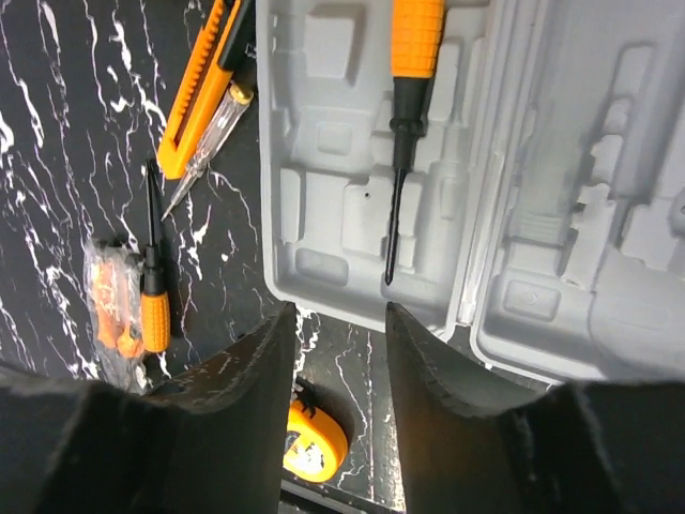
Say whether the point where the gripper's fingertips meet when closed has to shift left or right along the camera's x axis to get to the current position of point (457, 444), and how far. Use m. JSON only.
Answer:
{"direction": "right", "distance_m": 0.017}

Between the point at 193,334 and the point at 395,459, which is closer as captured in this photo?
the point at 395,459

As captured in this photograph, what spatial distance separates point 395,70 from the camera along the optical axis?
186 mm

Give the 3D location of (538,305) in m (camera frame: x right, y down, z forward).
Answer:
(0.098, 0.023, 0.213)

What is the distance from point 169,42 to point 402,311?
9.45 inches

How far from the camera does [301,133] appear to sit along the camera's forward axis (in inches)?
9.27

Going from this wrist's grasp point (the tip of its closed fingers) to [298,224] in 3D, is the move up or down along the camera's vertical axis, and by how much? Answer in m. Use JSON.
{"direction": "up", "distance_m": 0.041}

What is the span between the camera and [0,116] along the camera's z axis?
365mm

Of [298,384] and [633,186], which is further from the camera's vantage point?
[298,384]

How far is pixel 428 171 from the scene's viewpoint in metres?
0.205

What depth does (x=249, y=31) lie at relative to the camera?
22.9 centimetres

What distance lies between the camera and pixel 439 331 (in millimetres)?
225

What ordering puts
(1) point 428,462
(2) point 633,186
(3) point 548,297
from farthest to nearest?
(3) point 548,297 → (2) point 633,186 → (1) point 428,462

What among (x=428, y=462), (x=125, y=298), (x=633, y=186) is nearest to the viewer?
(x=428, y=462)

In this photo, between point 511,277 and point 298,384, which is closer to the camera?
point 511,277

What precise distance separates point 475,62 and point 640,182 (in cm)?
8.5

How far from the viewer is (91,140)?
326mm

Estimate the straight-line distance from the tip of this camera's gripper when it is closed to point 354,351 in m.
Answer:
0.143

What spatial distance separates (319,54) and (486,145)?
9.2 cm

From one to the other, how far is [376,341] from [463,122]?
0.147 metres

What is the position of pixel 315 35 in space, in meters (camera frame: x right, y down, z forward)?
(-0.015, -0.109, 0.201)

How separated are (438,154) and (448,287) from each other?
71 mm

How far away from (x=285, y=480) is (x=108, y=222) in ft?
0.905

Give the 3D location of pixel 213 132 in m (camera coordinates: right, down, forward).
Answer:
(-0.082, -0.080, 0.258)

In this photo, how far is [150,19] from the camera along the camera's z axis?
262 mm

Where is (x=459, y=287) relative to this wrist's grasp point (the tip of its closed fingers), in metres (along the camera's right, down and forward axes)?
(0.058, -0.006, 0.061)

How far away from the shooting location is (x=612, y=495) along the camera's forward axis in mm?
30
